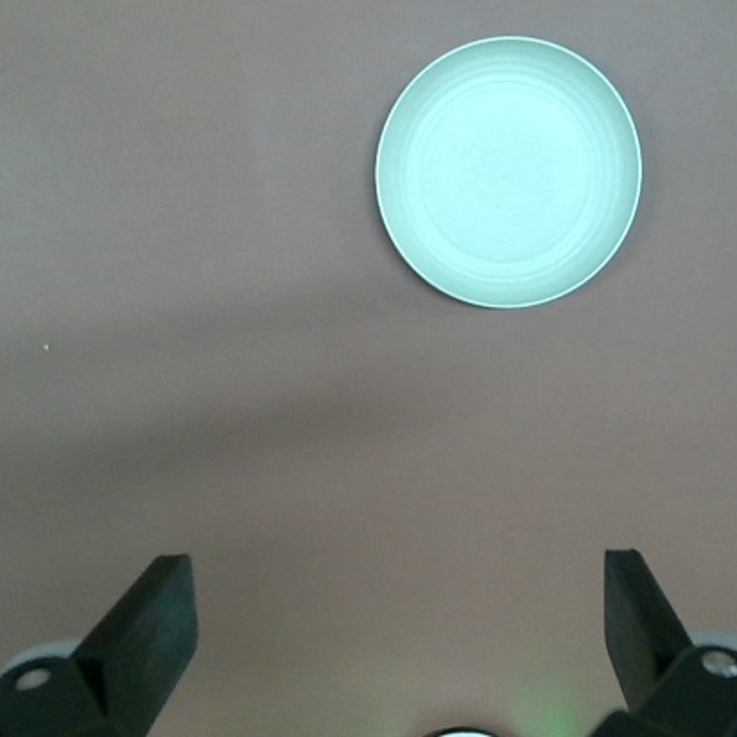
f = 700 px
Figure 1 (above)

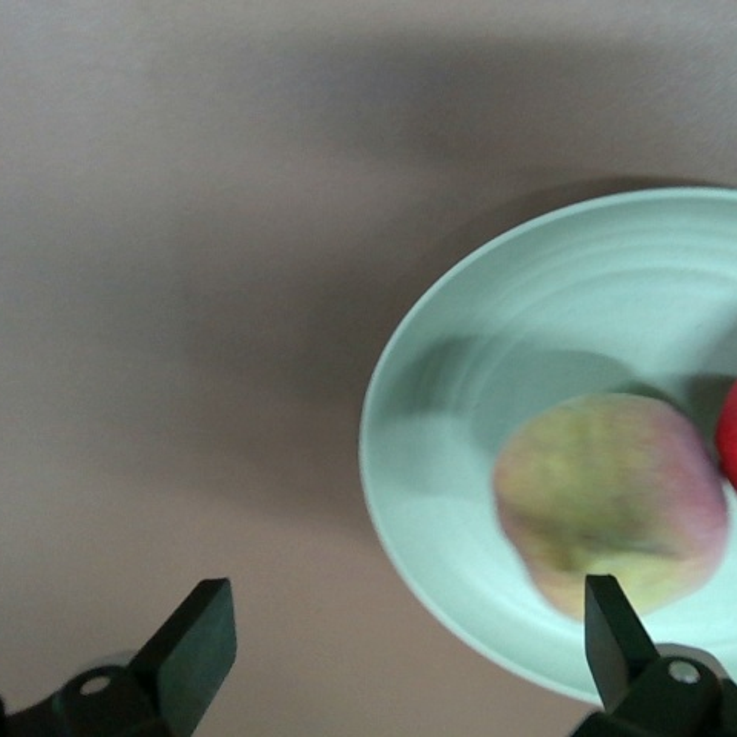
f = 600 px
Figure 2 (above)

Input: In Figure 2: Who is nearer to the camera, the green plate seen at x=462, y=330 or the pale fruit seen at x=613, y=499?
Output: It looks like the pale fruit is nearer.
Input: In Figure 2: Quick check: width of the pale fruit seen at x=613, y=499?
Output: Approximately 6.5 centimetres.
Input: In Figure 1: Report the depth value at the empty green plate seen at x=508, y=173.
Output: Around 59.6 centimetres.
